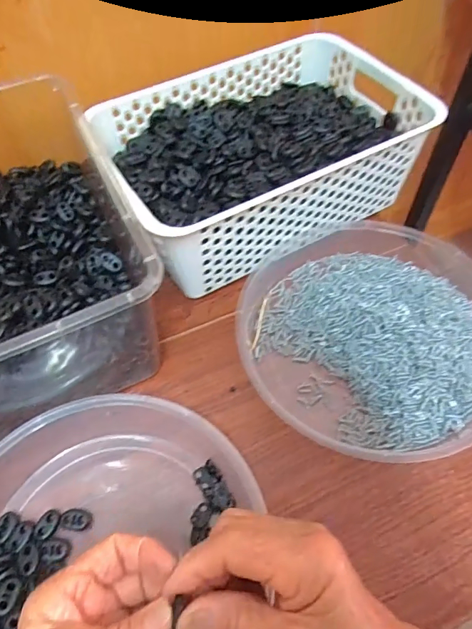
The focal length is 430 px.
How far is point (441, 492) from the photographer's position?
33.0 centimetres

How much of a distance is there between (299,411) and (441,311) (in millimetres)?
153

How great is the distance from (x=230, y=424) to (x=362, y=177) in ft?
0.851

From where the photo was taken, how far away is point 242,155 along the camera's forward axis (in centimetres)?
43.2

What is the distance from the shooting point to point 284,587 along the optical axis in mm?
185

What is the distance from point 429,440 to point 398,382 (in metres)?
0.049

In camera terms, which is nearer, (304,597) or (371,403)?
(304,597)

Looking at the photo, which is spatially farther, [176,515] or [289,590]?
[176,515]

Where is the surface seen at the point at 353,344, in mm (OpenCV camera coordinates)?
(104, 27, 380)

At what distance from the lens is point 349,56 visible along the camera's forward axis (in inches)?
18.70

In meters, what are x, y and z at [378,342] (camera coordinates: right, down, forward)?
(0.123, 0.024, 0.371)

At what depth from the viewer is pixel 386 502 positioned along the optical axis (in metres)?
0.323

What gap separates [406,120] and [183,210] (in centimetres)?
25.0

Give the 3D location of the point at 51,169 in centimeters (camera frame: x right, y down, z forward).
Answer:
(-19.3, -15.2, 45.0)

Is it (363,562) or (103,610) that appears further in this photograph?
(363,562)

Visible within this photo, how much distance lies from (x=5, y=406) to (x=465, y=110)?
716 mm

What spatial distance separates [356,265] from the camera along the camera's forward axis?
17.41 inches

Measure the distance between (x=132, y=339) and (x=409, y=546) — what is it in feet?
0.857

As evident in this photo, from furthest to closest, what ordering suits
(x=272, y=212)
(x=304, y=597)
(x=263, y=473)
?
1. (x=272, y=212)
2. (x=263, y=473)
3. (x=304, y=597)

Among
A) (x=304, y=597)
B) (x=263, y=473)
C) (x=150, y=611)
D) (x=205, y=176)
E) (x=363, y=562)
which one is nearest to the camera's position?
(x=304, y=597)

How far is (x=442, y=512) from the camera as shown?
322mm

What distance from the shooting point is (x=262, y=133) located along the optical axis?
17.36 inches

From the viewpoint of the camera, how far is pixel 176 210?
40.0cm
